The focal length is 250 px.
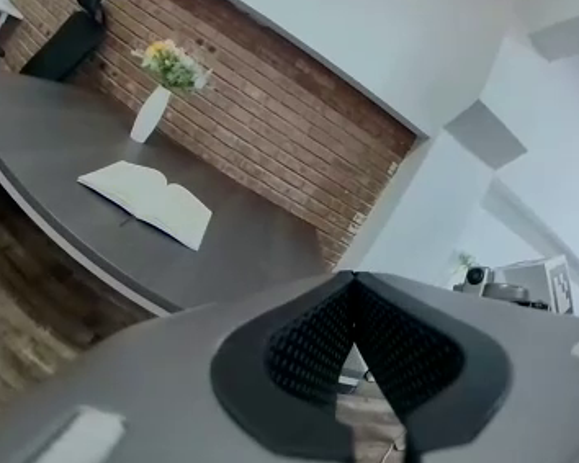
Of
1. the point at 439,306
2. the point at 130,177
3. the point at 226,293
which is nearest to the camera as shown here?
the point at 439,306

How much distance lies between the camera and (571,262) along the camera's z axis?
4.347ft

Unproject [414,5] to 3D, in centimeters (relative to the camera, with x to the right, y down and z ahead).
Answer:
(52.1, -98.7, 69.2)

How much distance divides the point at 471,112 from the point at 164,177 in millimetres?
1125

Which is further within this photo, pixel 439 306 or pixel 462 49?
pixel 462 49

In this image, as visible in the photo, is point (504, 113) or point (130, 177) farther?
point (504, 113)

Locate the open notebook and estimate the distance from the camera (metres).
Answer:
[144, 202], 0.552 metres

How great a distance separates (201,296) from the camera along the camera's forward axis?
452 millimetres

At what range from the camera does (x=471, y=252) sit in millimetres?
1296

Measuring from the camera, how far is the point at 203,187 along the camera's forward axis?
86.5 centimetres

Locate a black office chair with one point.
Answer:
[69,36]

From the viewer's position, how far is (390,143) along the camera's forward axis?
1.07 meters

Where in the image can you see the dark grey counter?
(22, 130)

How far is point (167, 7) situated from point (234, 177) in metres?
0.88

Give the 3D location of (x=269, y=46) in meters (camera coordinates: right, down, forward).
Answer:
(-0.132, -0.798, 0.907)

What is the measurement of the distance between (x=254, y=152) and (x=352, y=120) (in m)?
0.48

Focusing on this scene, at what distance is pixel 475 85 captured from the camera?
0.70 meters

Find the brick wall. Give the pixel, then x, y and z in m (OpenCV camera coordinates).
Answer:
(283, 130), at (-0.039, -0.446, 1.051)

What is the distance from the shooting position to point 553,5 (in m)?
0.38

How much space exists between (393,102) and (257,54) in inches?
25.57

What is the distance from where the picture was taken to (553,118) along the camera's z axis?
815 mm
